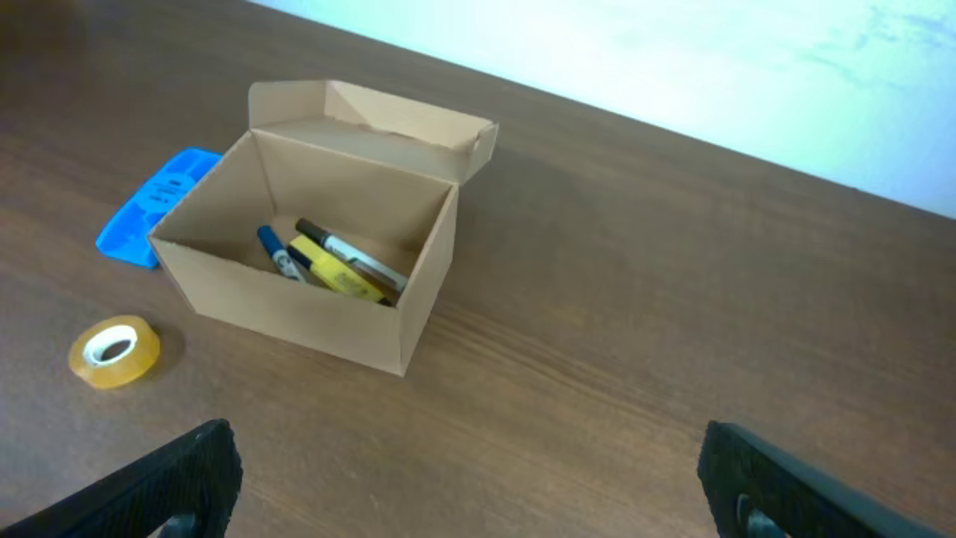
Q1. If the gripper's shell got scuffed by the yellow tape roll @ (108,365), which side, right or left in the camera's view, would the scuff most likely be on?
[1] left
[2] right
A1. 1

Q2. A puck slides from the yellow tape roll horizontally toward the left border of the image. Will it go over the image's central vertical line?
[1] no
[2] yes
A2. 1

